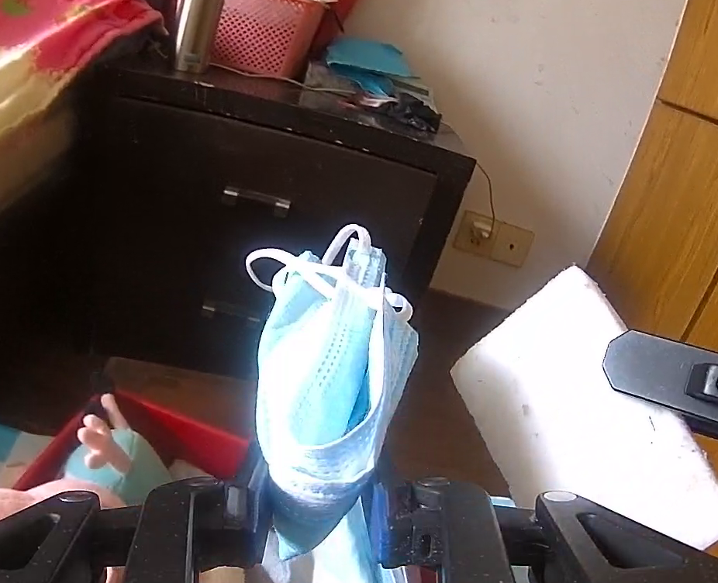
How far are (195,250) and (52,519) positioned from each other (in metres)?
0.748

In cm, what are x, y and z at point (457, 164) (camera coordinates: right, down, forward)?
(13.2, -16.9, 75.6)

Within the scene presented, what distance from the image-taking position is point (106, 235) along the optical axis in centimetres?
78.5

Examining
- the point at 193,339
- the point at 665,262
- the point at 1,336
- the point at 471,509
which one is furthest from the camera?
the point at 665,262

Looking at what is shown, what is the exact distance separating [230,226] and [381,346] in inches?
27.84

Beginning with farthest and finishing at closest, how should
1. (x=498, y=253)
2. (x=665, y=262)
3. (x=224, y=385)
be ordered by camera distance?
(x=498, y=253) > (x=665, y=262) > (x=224, y=385)

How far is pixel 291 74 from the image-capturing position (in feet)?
2.920

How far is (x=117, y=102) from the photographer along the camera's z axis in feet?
2.309

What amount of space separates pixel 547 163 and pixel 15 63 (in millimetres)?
1001

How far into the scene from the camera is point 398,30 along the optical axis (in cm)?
104.1

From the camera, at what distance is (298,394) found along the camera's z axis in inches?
4.09

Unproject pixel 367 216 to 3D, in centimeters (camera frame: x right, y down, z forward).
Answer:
(1.1, -10.1, 77.9)

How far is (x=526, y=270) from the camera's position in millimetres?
1270

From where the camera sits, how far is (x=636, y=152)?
1130 millimetres

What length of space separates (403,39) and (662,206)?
58.7cm

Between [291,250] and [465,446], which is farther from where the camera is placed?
[465,446]

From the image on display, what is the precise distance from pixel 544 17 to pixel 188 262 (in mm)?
832

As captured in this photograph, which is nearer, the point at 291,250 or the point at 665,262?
the point at 291,250

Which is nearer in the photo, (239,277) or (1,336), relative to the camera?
(1,336)

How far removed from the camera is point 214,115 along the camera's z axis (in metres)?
0.717

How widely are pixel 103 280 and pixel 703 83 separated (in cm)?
110.6

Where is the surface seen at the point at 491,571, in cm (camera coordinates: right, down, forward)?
(1.8, 3.8, 7.1)

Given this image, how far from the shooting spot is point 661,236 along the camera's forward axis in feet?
3.237
